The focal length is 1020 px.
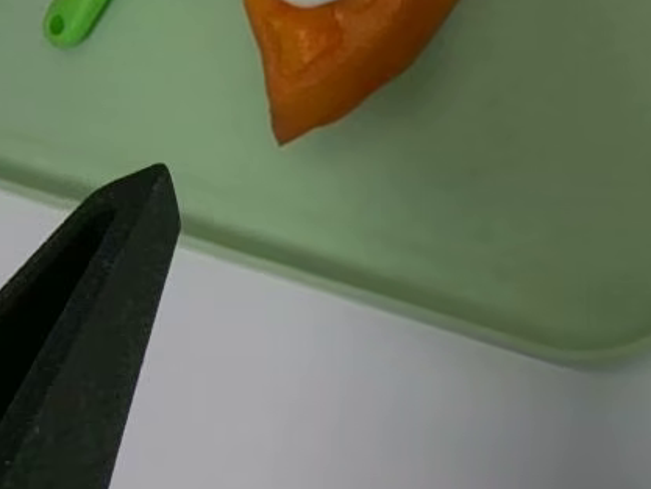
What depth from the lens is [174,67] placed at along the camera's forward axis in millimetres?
317

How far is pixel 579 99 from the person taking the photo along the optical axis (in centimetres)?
26.2

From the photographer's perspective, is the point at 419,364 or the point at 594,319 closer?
the point at 594,319

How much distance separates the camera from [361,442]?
28.4cm

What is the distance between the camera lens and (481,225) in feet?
0.891

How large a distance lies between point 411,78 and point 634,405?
108 millimetres

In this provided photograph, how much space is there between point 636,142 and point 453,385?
0.081 m

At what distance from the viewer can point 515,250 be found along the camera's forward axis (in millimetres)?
267

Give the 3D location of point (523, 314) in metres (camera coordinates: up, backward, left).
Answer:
(-0.019, -0.265, -0.053)

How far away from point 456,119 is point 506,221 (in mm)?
32

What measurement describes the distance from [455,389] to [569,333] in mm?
35

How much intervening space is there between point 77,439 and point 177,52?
0.237 metres

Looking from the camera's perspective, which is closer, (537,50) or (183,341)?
(537,50)

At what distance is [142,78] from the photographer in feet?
1.053

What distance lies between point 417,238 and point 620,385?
0.068m

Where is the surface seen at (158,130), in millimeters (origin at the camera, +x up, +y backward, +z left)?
(35, -317, 49)

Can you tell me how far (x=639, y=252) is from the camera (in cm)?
25.3

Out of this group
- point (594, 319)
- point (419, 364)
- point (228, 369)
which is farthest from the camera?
point (228, 369)

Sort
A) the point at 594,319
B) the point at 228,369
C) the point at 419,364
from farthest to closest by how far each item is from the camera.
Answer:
the point at 228,369
the point at 419,364
the point at 594,319

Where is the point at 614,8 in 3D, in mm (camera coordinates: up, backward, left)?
(62, -259, -76)

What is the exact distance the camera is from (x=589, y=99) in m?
0.261

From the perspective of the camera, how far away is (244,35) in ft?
1.006
